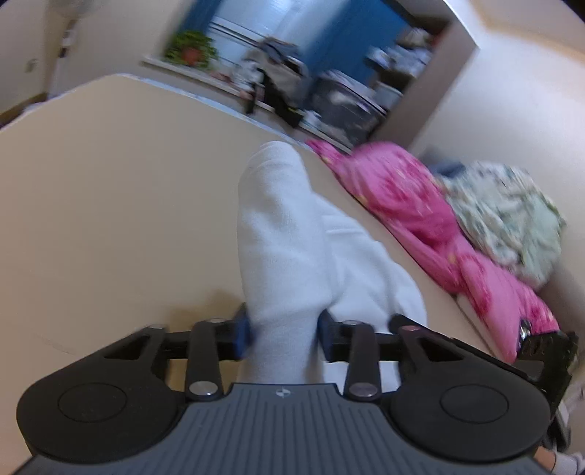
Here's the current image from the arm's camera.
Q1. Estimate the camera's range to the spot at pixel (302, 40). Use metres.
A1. 1.97

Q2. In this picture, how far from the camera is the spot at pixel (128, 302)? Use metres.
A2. 0.27

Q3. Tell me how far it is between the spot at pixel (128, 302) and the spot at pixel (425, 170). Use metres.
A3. 1.39

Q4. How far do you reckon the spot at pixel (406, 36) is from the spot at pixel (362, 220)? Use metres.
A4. 2.34

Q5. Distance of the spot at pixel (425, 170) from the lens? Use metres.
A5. 1.24

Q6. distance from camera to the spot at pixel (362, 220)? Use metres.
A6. 1.01

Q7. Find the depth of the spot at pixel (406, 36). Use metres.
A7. 1.93

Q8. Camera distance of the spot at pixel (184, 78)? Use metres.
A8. 1.46

